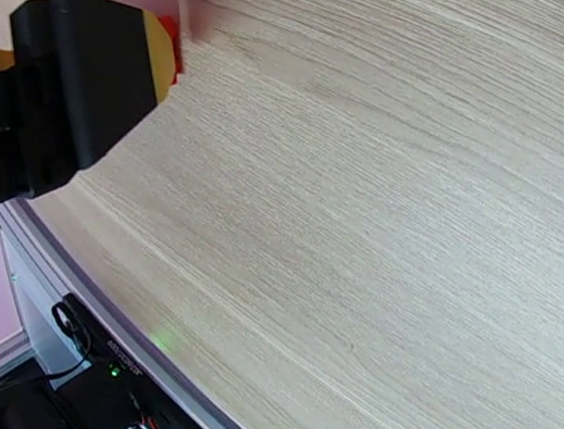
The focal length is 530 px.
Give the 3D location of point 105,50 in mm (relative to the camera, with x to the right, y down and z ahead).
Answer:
(-62, -55, 166)

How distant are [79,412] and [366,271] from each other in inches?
11.86

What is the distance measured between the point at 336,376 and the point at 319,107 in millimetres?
126

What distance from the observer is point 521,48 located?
0.427 ft

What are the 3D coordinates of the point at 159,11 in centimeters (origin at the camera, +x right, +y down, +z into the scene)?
(-6.0, -9.4, 23.0)

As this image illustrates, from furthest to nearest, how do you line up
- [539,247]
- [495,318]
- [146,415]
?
1. [146,415]
2. [495,318]
3. [539,247]

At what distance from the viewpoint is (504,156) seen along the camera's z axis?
5.76 inches

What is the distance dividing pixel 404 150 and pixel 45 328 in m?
0.561

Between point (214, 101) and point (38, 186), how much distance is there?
0.091 metres

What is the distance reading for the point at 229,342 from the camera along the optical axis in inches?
11.53

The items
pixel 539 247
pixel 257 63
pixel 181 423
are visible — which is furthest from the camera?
pixel 181 423

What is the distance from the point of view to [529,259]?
15.2 cm

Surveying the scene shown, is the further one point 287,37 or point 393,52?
point 287,37

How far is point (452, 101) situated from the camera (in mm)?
151

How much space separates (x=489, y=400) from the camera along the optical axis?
0.183 m

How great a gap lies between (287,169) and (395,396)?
0.353ft

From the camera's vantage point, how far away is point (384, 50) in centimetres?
16.1

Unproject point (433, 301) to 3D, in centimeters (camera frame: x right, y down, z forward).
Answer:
(5.4, 3.1, 18.4)

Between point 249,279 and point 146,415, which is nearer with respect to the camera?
point 249,279

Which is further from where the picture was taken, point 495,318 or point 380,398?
point 380,398

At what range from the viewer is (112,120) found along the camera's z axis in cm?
17.3

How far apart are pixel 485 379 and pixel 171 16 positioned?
0.661ft

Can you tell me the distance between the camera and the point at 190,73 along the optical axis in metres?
0.229
